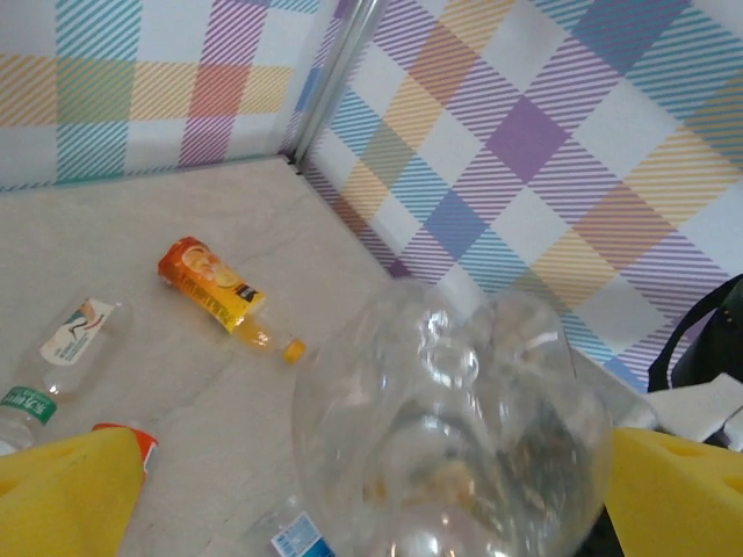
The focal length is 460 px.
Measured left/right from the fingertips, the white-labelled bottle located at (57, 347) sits 281 mm to the left.
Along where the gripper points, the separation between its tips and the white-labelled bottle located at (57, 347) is 276 mm.
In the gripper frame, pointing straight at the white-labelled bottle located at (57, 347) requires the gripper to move down.
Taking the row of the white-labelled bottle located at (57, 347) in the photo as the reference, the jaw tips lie below it.
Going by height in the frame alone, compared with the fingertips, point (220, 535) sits lower.
